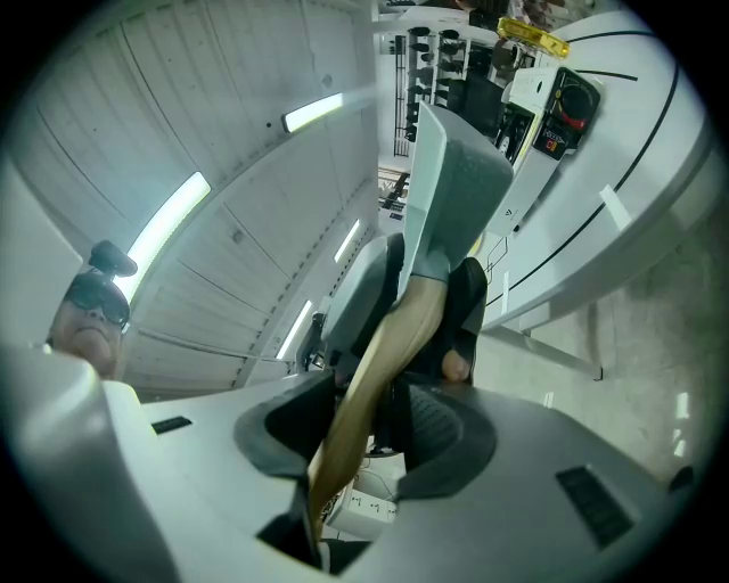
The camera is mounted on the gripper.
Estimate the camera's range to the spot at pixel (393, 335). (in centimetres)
7.7 cm

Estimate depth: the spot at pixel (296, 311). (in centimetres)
313.3 cm

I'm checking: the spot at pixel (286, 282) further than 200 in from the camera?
no

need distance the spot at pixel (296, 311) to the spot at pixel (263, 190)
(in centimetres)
213.8 cm

